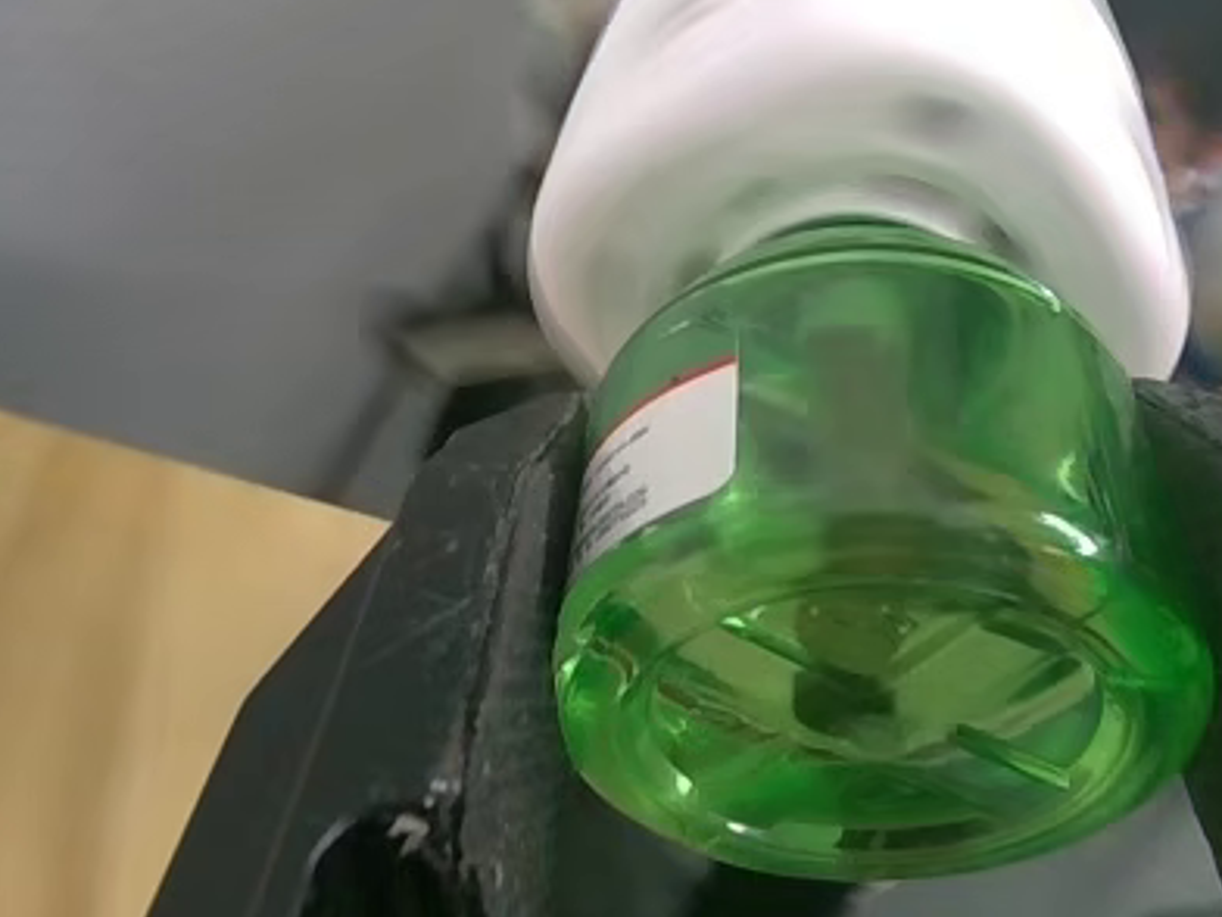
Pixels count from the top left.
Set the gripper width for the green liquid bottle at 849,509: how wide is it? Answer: Approximately 40 mm
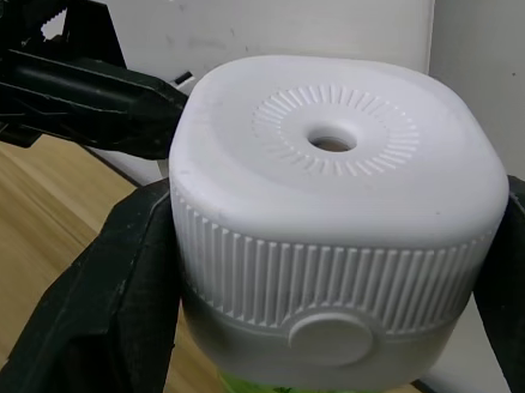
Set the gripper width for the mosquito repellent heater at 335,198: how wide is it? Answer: Approximately 51 mm
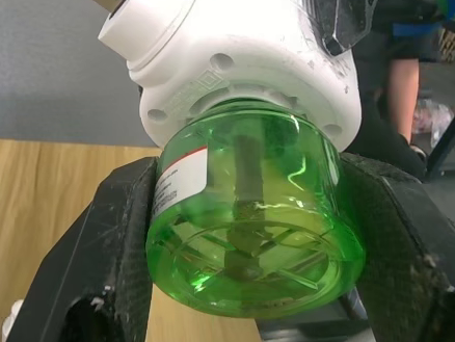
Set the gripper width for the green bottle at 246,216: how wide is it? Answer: Approximately 37 mm
